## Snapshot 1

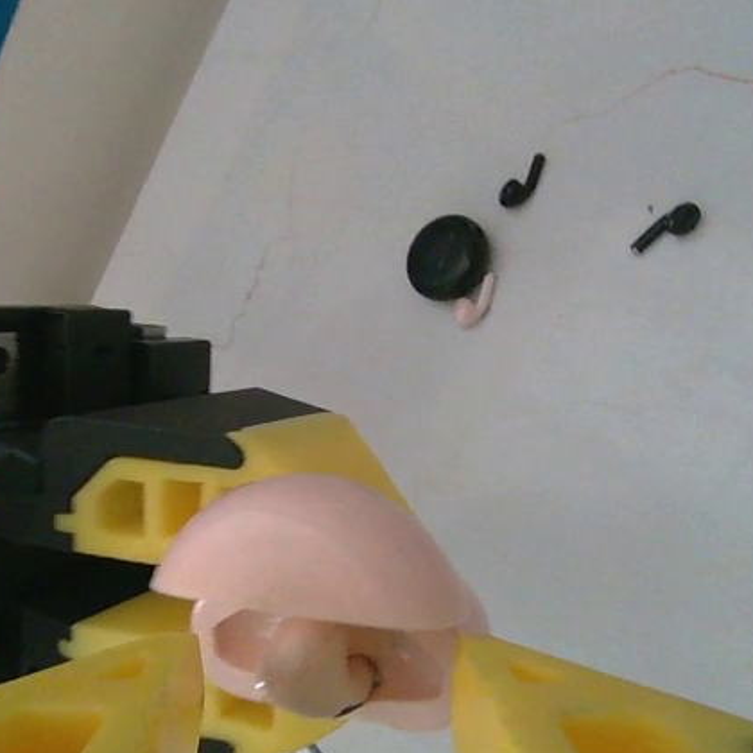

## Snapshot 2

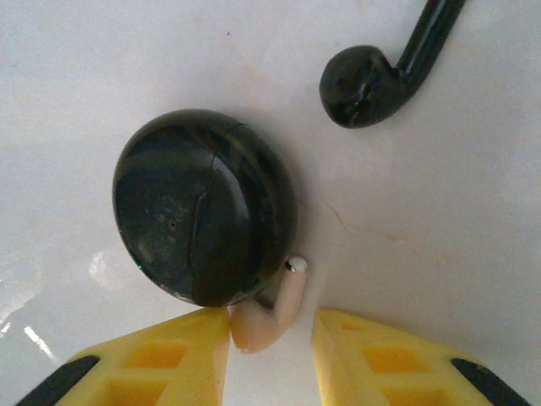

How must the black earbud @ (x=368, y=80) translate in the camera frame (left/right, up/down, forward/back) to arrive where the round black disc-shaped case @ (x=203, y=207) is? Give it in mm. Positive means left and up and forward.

+33, -24, +9

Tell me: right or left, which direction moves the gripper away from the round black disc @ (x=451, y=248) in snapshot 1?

left

